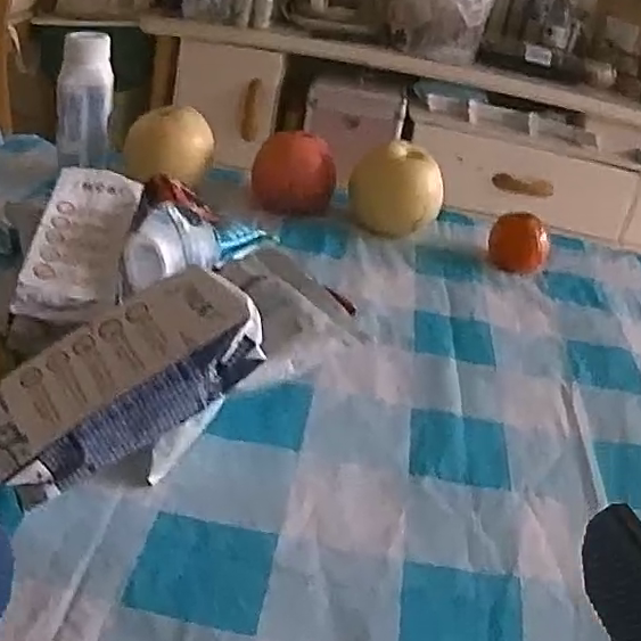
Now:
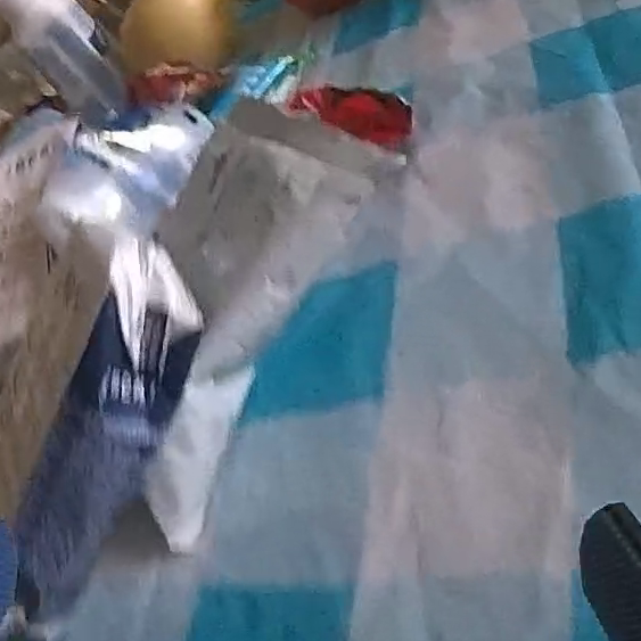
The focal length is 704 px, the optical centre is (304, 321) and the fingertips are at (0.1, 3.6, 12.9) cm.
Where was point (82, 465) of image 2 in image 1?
[170, 399]
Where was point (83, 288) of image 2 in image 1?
[214, 304]
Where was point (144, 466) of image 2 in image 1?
[182, 422]
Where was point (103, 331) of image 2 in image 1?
[228, 336]
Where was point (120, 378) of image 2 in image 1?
[215, 365]
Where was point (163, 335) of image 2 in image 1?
[244, 356]
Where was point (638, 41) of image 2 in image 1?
[479, 341]
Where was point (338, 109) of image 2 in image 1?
[319, 289]
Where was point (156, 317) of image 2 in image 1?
[247, 344]
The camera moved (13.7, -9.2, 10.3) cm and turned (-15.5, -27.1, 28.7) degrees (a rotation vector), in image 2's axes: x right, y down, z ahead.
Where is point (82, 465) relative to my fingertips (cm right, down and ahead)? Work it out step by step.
Match in image 1: (170, 399)
Lens distortion: noticeable, but triangulation still works here
With the camera's turn undone = (170, 399) rotated by (15.5, 27.1, -28.7) degrees = (505, 182)
Parallax in x = 505 - 82 = 423 px
Pixels from centre = 505 - 304 = 201 px
Depth = (focal length * move right - pixels from centre * move ahead) / parallax = (704 * 13.7 - 201 * 10.3) / 423 = (9644.8 - 2070.3) / 423 = 7574.5 / 423 = 17.9 cm
Right of the camera ≈ -5.9 cm
Down from the camera ≈ 3.9 cm
From the fingertips = (right, down, depth) - fingertips = (-5.9, 3.9, 17.9) - (0.1, 3.6, 12.9) = (-6.0, 0.3, 5.0) cm
If I closed now, would that point be between the fingertips? no
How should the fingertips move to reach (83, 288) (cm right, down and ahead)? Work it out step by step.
Match in image 1: (214, 304)
Lens distortion: small
With the camera's turn undone = (214, 304) rotated by (15.5, 27.1, -28.7) degrees = (499, 68)
Parallax in x = 499 - 83 = 416 px
Pixels from centre = 499 - 304 = 195 px
Depth = (focal length * move right - pixels from centre * move ahead) / parallax = (704 * 13.7 - 195 * 10.3) / 416 = (9644.8 - 2008.5) / 416 = 7636.3 / 416 = 18.4 cm
Right of the camera ≈ -5.9 cm
Down from the camera ≈ -0.9 cm
From the fingertips = (right, down, depth) - fingertips = (-5.9, -0.9, 18.4) - (0.1, 3.6, 12.9) = (-6.0, -4.5, 5.5) cm
If I closed now, would that point be between the fingertips? no
